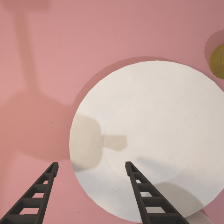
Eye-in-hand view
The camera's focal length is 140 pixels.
Q: how far between the plate at pixel column 156, row 137 and pixel column 192, row 141
(in centimeters) Just the number.
A: 4.6
Q: Please report the distance between the lens and the plate at pixel column 156, row 137. (in centimeters) Just the number.
A: 19.1
Q: Determine whether pixel column 94, row 122 is located at a distance greater than 30 cm from the camera.
A: No
Q: Please tell me the depth of pixel column 44, row 95 as seen from the camera. (in centimeters) Just the number.
A: 17.3
Q: Would pixel column 95, row 140 be more than 25 cm from the camera in this shot?
A: No
Q: How far into the scene is pixel column 192, row 141, counting from the camera, in centimeters? Just the number.
A: 19.6
Q: How far back from the lens is pixel column 218, row 155, in centimeters? Just the number.
A: 19.2
